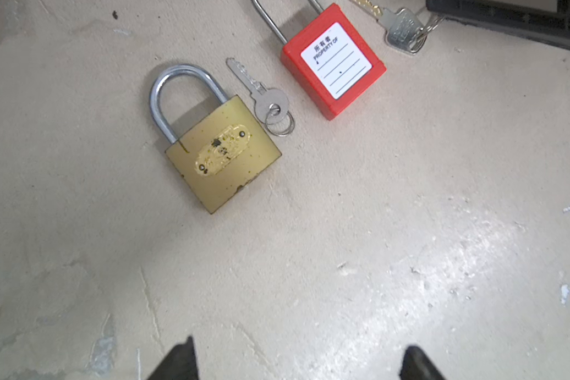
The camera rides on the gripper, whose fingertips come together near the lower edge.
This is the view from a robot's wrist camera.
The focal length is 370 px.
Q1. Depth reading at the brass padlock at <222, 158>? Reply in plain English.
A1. 19.0cm from the camera.

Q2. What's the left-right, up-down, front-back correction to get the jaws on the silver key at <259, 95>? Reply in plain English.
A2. That's 2.0cm left, 2.2cm up and 14.2cm forward.

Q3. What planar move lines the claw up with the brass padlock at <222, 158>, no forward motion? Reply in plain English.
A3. 3.7cm left and 0.2cm up, roughly.

